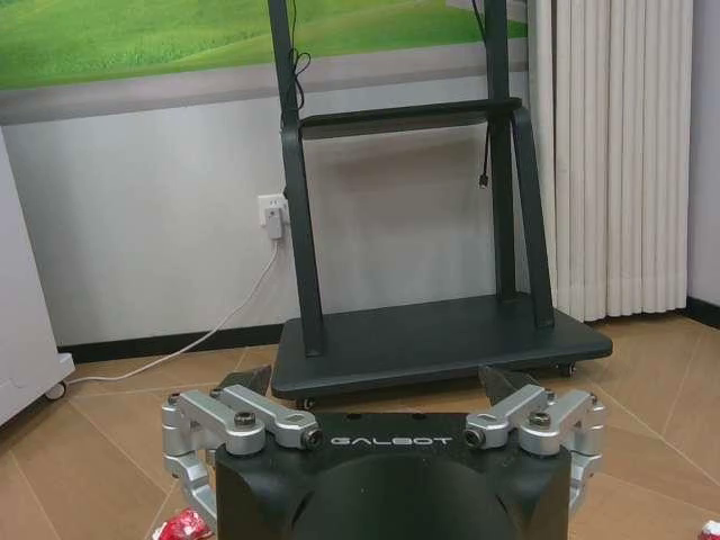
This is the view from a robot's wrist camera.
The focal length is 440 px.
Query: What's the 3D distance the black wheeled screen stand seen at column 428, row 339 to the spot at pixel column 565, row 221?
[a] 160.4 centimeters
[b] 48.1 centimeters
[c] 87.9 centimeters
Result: b
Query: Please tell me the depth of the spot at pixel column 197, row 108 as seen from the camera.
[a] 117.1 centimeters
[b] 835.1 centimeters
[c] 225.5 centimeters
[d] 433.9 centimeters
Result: a
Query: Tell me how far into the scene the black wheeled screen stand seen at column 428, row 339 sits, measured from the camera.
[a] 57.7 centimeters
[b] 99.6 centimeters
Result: b
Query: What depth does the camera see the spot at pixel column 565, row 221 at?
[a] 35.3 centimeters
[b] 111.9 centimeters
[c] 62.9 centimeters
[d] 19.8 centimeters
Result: b
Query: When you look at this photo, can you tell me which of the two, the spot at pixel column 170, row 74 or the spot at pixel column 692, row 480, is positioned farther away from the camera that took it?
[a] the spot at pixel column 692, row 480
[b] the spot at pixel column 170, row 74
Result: b
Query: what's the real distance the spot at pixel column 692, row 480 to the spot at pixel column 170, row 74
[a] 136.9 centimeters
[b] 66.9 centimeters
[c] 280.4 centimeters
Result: a
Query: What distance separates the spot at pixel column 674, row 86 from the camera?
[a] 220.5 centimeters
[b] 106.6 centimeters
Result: b
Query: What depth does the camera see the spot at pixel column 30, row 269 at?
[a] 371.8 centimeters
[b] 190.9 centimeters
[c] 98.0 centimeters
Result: c
